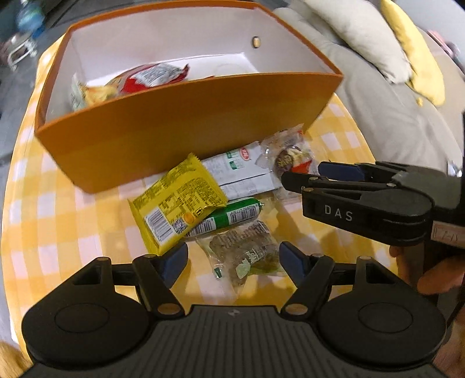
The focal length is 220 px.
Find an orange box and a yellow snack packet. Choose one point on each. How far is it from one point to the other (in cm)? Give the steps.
Orange box: pixel (273, 87), depth ≈ 17.2 cm
Yellow snack packet: pixel (186, 194), depth ≈ 19.0 cm
Offset in the image plane ≈ 12.2 cm
Depth offset = 19.0 - 17.2 = 1.8 cm
Distance = √(offset in the image plane² + depth offset²) = √(12.2² + 1.8²) = 12.3 cm
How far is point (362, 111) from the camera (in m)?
0.466
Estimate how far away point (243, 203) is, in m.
0.212
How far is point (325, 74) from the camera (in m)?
0.178
